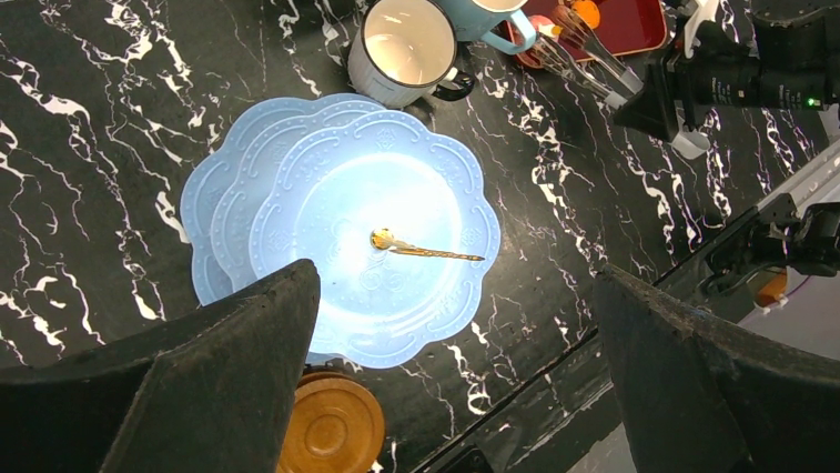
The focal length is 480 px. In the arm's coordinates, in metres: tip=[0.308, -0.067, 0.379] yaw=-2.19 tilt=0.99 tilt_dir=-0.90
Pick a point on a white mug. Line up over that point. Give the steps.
White mug: pixel (403, 51)
Spot straight below the gripper: (355, 254)
Error right in the image ≈ 0.059 m
Error up in the image ≈ 0.176 m
Image right, in the arm's axes = (cos(yaw), sin(yaw)) = (cos(-2.19), sin(-2.19)) = (-0.580, -0.814)
Image up, in the arm's axes = (-sin(yaw), cos(yaw)) = (0.814, -0.580)
Move = error right × image right + error up × image up = 0.059 × (-0.580, -0.814) + 0.176 × (0.814, -0.580) = (0.109, -0.150) m
Goal = tip + move = (0.308, -0.067) + (0.109, -0.150) = (0.417, -0.217) m
Length of the move = √(0.109² + (-0.150)²) = 0.185 m
Lined up to begin with (within 0.02 m)? 0.185 ≥ 0.02, so no
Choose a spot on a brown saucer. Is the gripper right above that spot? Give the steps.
Brown saucer: pixel (334, 436)
Spot straight below the gripper: (355, 254)
Error right in the image ≈ 0.016 m, ignoring height (the point only appears left of the landing spot because of the viewpoint)
Error up in the image ≈ -0.179 m
Image right, in the arm's axes = (cos(yaw), sin(yaw)) = (cos(-2.19), sin(-2.19)) = (-0.580, -0.814)
Image up, in the arm's axes = (-sin(yaw), cos(yaw)) = (0.814, -0.580)
Move = error right × image right + error up × image up = 0.016 × (-0.580, -0.814) + (-0.179) × (0.814, -0.580) = (-0.155, 0.091) m
Goal = tip + move = (0.308, -0.067) + (-0.155, 0.091) = (0.153, 0.024) m
Length of the move = √((-0.155)² + 0.091²) = 0.180 m
Lined up (within 0.02 m)? 0.180 ≥ 0.02, so no
